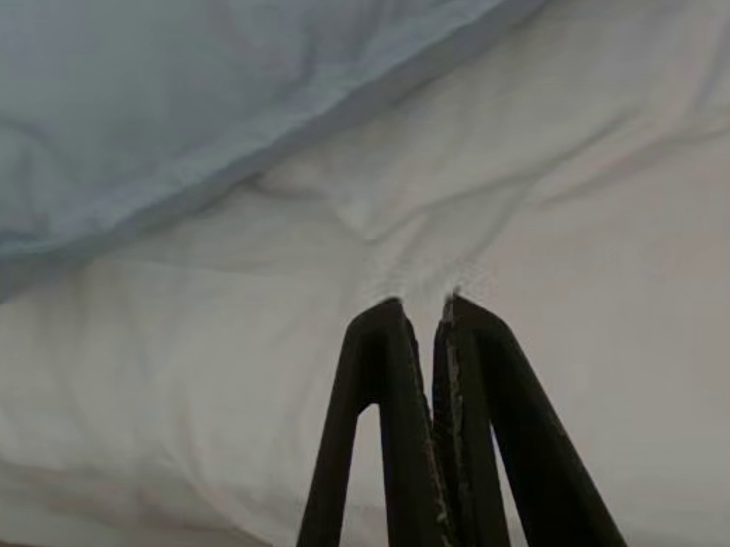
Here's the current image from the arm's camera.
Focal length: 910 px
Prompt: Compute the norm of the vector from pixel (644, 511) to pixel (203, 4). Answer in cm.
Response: 27.8 cm

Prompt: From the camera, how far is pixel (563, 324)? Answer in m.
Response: 0.409 m

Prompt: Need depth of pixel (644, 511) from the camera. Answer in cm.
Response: 37.9 cm

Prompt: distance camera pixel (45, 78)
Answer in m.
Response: 0.373 m

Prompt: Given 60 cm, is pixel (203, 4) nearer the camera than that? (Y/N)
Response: Y

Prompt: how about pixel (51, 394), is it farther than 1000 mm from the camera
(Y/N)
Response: N

